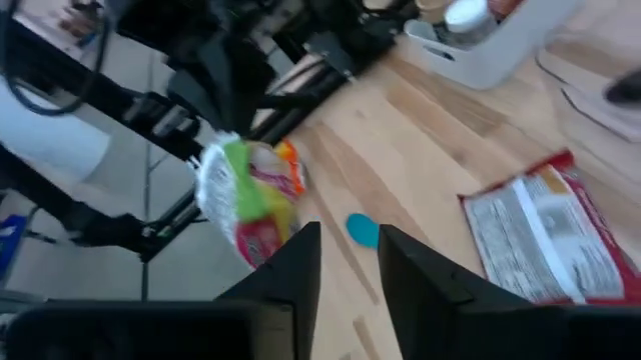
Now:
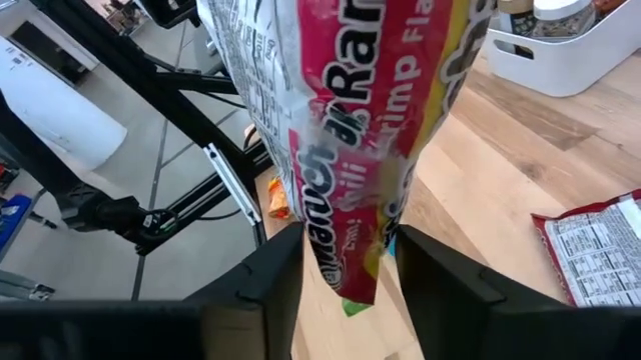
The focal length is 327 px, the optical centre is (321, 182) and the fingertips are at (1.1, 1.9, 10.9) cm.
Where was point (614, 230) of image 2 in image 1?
[508, 205]
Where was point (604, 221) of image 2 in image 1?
[502, 197]
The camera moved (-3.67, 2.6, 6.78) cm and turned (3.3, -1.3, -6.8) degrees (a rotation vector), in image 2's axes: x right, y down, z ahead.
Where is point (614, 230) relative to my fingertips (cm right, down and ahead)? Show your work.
Match in image 1: (508, 205)
Lens distortion: small
Without the rotation = (508, 205) rotated by (-3.3, 1.3, 6.8) degrees = (514, 247)
Shift in x = 514 - 614 = -100 px
Pixels from centre = 514 - 321 = 193 px
Depth = (focal length * move right - pixels from centre * move ahead) / shift = (327 * (-3.67) - 193 * 6.78) / (-100) = (-1200.09 - 1308.54) / (-100) = -2508.63 / (-100) = 25.1 cm
Right of the camera: about 22.8 cm
Down from the camera: about 3.8 cm
Offset = (right, down, depth) - fingertips = (22.8, 3.8, 25.1) - (1.1, 1.9, 10.9) = (21.7, 1.9, 14.2) cm
If I closed now, would that point be between the fingertips? no
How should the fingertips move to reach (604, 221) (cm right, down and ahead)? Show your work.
Match in image 1: (502, 197)
Lens distortion: small
Without the rotation = (502, 197) rotated by (-3.3, 1.3, 6.8) degrees = (509, 238)
Shift in x = 509 - 604 = -95 px
Pixels from centre = 509 - 321 = 188 px
Depth = (focal length * move right - pixels from centre * move ahead) / shift = (327 * (-3.67) - 188 * 6.78) / (-95) = (-1200.09 - 1274.64) / (-95) = -2474.73 / (-95) = 26.0 cm
Right of the camera: about 22.8 cm
Down from the camera: about 3.2 cm
Offset = (right, down, depth) - fingertips = (22.8, 3.2, 26.0) - (1.1, 1.9, 10.9) = (21.7, 1.3, 15.1) cm
If I closed now, would that point be between the fingertips? no
